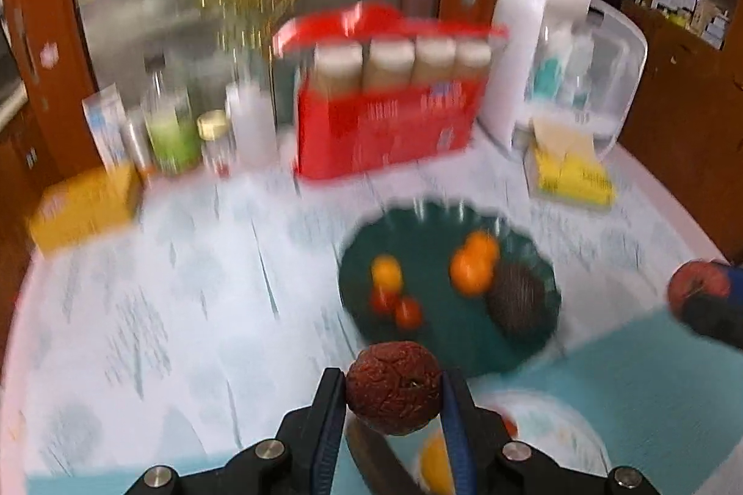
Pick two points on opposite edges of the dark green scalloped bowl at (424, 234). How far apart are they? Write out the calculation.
Actual span ≈ 24.0 cm
Edges: (345, 249), (556, 322)
Apparent span = √((556 − 345)² + (322 − 249)²) = 223 px
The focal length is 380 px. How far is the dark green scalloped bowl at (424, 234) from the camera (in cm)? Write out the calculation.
Distance from the camera = focal length × actual span ÷ apparent span = 380 × 24.0 ÷ 223 = 40.9 cm
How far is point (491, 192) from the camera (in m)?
0.526
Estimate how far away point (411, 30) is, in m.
0.378
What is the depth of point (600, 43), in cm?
48.4
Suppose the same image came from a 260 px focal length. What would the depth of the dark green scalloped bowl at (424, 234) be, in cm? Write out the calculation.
Distance from the camera = focal length × actual span ÷ apparent span = 260 × 24.0 ÷ 223 = 28.0 cm
